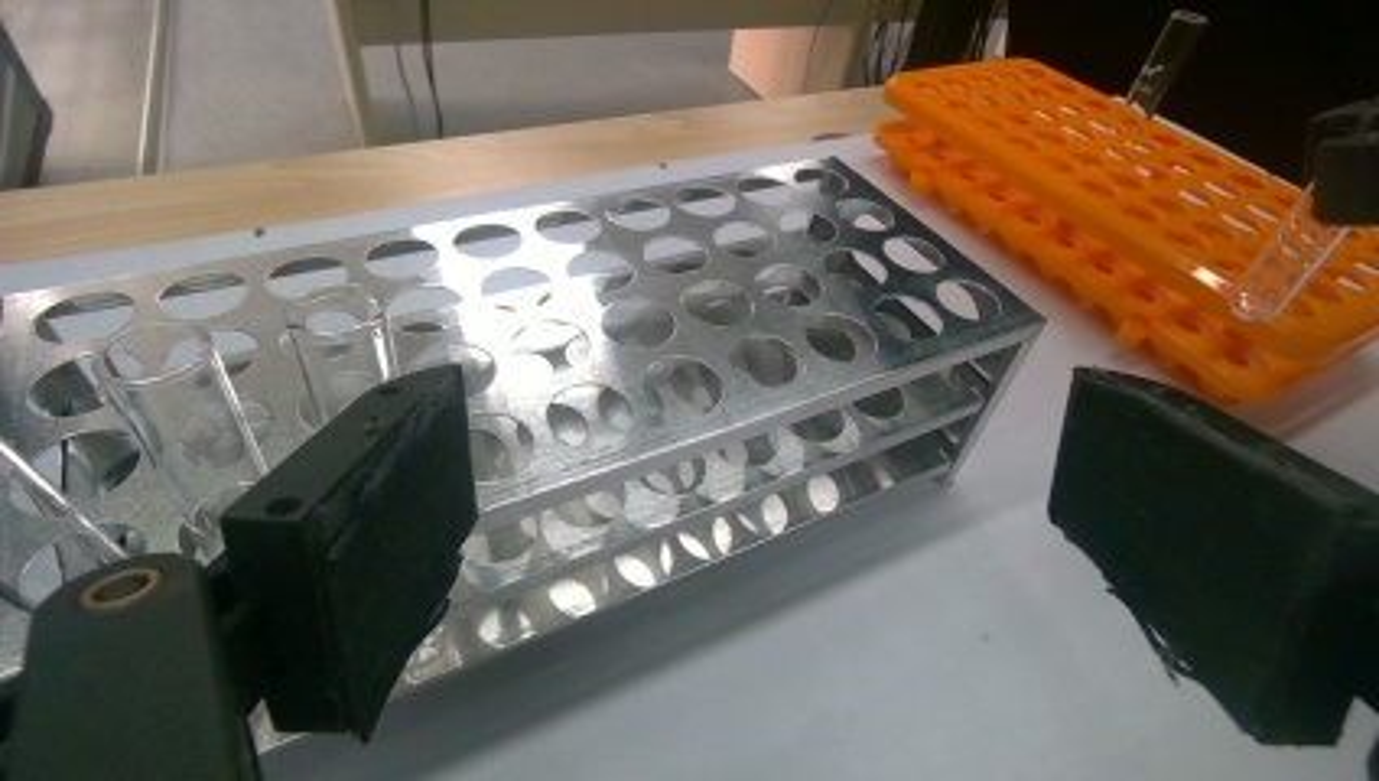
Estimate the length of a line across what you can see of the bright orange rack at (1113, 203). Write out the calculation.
True span ≈ 23.7 cm
Edge pixels: (887, 94), (1356, 347)
Span in the image = sqrt((1356 - 887)^2 + (347 - 94)^2) = 533 px
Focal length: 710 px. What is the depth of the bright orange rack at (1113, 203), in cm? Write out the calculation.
Depth = focal length * true span / span in the image = 710 * 23.7 / 533 = 31.6 cm
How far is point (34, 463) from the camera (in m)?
0.13
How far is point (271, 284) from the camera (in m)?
0.18
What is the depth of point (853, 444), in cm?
20.3
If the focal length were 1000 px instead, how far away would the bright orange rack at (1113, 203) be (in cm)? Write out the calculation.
Depth = focal length * true span / span in the image = 1000 * 23.7 / 533 = 44.5 cm
